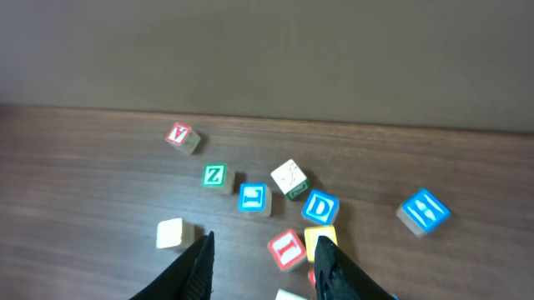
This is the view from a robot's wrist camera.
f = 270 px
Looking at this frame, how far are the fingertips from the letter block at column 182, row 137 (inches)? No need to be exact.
~12 in
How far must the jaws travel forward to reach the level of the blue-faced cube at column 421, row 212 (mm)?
~131 mm
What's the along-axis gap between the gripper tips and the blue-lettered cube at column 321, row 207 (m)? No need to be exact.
~0.15 m
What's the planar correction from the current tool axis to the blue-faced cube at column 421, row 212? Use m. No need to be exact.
0.14 m to the right, 0.09 m down
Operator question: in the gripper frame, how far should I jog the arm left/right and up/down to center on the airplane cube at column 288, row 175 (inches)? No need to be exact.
1 in to the right, 3 in down
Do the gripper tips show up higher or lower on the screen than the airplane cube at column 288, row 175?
lower
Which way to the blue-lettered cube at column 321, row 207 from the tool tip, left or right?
right
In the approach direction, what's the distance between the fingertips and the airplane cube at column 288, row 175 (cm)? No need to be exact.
~19 cm
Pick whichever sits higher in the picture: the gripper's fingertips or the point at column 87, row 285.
the gripper's fingertips
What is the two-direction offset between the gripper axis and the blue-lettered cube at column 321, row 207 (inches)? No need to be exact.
2 in to the right, 4 in down
